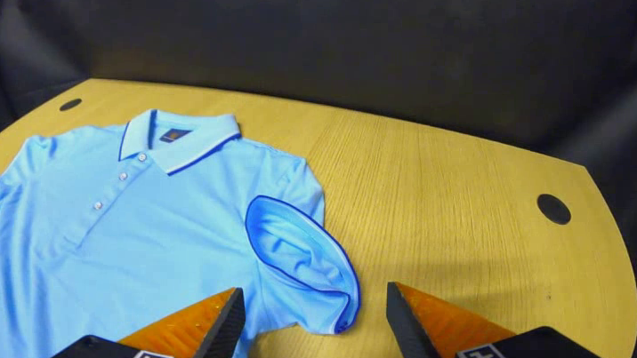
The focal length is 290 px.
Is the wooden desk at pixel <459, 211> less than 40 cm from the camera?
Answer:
yes
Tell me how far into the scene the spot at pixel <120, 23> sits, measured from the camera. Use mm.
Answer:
It's about 359 mm away.
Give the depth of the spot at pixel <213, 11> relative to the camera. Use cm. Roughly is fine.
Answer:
About 34 cm.
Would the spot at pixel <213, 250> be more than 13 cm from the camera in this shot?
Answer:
yes
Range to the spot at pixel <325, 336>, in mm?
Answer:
I'd estimate 164 mm.
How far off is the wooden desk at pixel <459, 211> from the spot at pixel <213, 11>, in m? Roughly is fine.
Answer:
roughly 0.45 m
